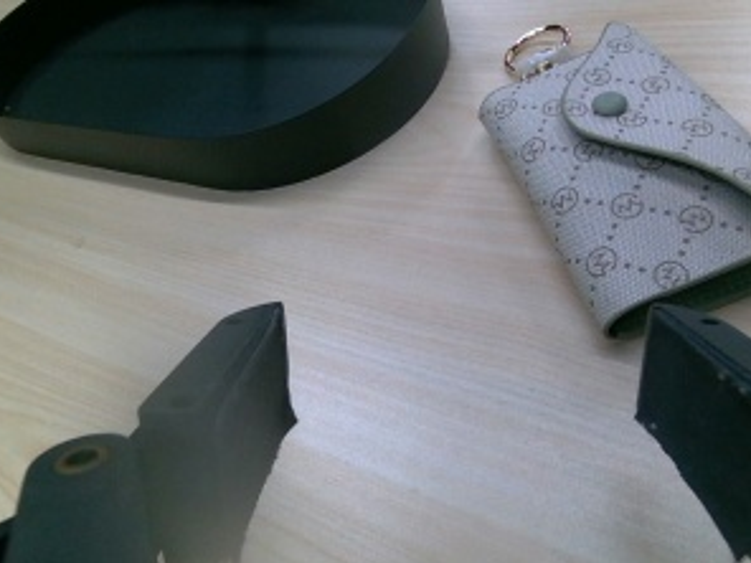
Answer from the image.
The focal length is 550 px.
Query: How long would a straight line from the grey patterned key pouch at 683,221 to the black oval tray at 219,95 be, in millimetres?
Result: About 232 millimetres, straight-line.
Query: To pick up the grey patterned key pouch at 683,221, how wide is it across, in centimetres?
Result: Just about 6.0 centimetres.
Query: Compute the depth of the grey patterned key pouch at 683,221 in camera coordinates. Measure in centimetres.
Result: It's 14.7 centimetres away.
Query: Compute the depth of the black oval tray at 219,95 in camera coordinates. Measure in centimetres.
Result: I'd estimate 27.9 centimetres.
